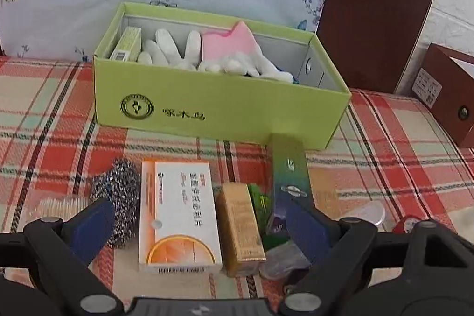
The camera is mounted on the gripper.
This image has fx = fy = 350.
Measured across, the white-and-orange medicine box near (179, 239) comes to 6.5 cm.
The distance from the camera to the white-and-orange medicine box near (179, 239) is 26.7 cm.
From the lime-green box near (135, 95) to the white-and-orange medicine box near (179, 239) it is 15.7 cm.
